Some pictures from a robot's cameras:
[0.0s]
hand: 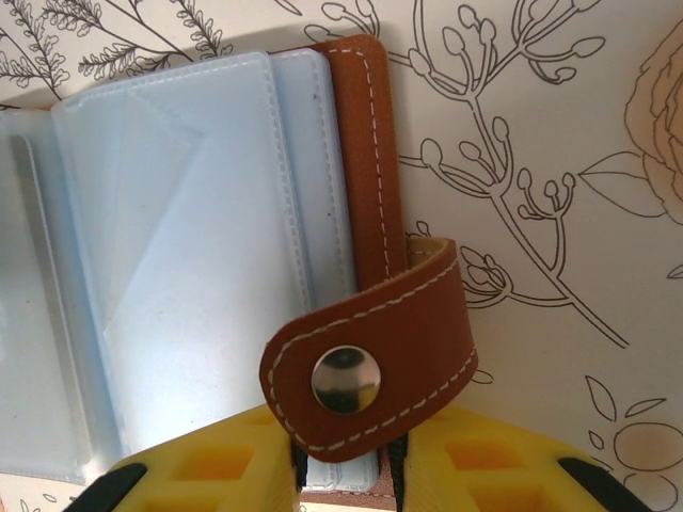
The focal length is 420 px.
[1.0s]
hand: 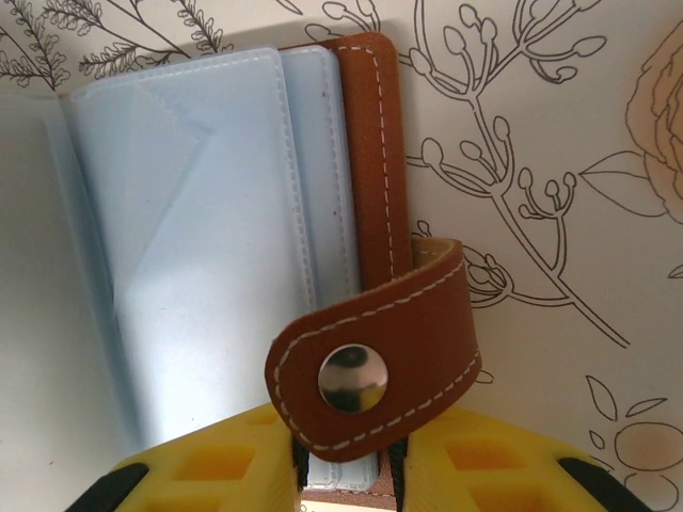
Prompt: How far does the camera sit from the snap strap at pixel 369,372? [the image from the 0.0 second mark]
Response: It's about 6.0 centimetres away.

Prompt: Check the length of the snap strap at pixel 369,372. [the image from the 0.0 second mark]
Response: Roughly 3.7 centimetres at its longest.

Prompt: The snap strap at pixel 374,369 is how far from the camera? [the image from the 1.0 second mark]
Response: It's about 6.1 centimetres away.

